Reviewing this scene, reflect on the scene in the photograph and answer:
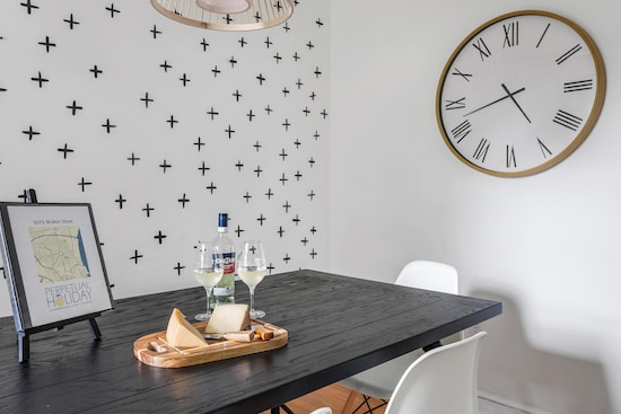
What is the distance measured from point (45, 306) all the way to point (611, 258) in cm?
208

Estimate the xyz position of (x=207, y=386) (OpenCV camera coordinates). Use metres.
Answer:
(-0.21, 0.36, 0.94)

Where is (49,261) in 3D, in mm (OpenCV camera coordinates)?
(-633, 131, 1115)

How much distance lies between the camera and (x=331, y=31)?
3.10 m

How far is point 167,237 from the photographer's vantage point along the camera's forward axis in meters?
2.32

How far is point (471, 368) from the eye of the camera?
120 cm

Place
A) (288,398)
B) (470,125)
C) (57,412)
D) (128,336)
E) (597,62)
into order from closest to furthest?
(57,412) → (288,398) → (128,336) → (597,62) → (470,125)

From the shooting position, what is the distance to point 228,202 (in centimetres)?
257

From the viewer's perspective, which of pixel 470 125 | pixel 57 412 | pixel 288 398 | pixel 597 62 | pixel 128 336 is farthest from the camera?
pixel 470 125

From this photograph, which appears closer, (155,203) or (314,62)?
(155,203)

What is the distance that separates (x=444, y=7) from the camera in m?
2.49

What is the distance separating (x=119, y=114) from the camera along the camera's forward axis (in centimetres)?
212

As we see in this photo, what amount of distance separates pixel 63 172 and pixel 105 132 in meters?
0.26

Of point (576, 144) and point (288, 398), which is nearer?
point (288, 398)

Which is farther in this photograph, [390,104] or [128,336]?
[390,104]

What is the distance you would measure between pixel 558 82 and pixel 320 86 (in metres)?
1.45

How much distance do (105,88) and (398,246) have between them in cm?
176

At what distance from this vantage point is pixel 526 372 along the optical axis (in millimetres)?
2246

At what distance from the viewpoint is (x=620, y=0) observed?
1.92 m

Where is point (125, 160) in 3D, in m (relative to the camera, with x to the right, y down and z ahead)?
(-0.86, -0.22, 2.15)

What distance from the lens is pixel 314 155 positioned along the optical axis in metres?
3.04

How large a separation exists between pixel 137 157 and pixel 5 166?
545 millimetres

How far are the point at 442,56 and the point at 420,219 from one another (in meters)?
0.89
